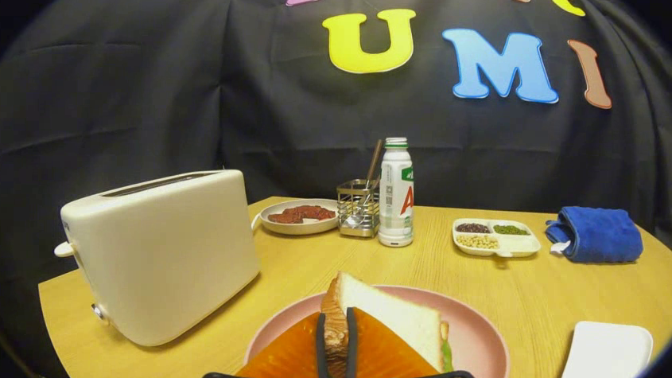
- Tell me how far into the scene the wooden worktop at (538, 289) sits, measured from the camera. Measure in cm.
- 22.9cm
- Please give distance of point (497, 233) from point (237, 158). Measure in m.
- 0.857m
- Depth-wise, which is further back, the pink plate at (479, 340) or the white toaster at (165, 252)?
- The white toaster
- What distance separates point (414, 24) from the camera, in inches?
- 23.6in
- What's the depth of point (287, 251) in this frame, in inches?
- 16.9in
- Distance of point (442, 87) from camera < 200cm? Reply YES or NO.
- YES
